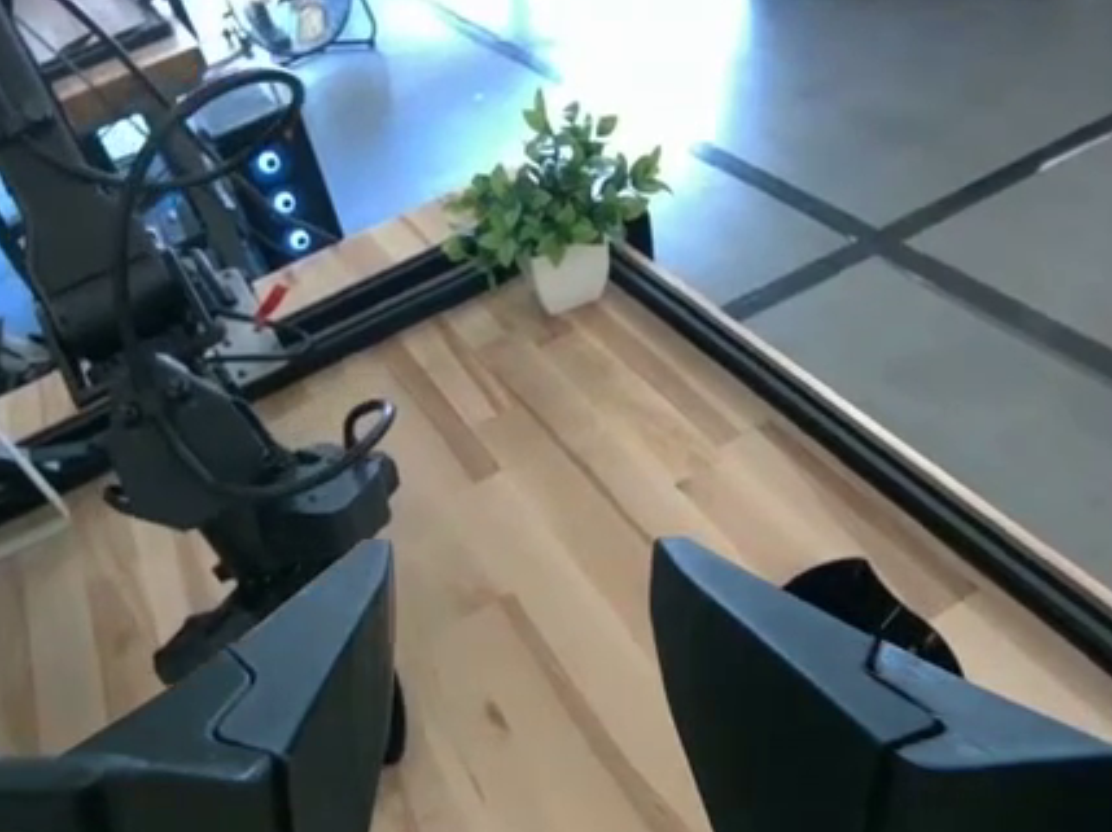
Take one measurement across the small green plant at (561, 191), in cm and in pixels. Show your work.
Actual size: about 14.4 cm
Edge pixels: (501, 266), (615, 125)
Size in pixels = sqrt((615 - 501)^2 + (266 - 125)^2) = 181 px
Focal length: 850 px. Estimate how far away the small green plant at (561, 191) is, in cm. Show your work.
Distance from the camera = focal length * actual size / size in pixels = 850 * 14.4 / 181 = 67.6 cm
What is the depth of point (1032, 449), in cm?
154.6
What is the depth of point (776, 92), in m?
2.687
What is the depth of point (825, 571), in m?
0.459
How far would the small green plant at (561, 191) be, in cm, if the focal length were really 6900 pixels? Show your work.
Distance from the camera = focal length * actual size / size in pixels = 6900 * 14.4 / 181 = 549.0 cm
